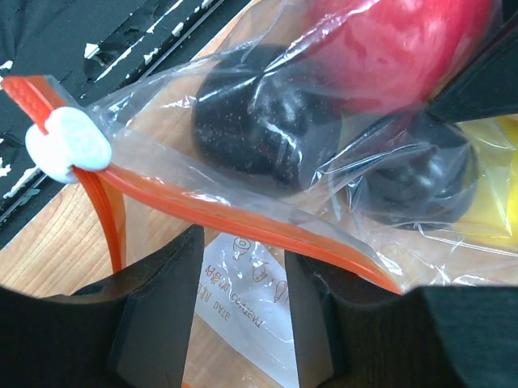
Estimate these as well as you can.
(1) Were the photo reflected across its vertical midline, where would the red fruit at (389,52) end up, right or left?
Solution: left
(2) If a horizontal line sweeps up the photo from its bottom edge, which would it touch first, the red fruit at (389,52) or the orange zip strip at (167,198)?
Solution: the orange zip strip
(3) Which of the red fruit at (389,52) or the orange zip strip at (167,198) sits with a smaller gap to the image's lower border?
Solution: the orange zip strip
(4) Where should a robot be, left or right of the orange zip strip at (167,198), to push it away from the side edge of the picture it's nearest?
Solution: left
